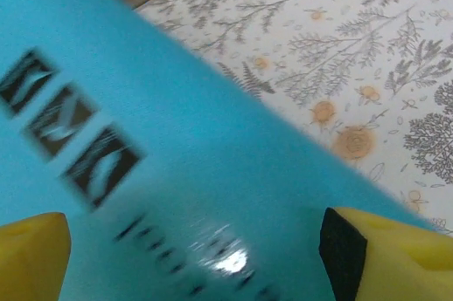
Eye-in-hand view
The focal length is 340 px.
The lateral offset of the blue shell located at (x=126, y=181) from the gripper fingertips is 2.5 cm left.
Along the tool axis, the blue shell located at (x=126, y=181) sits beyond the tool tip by 2.8 cm.
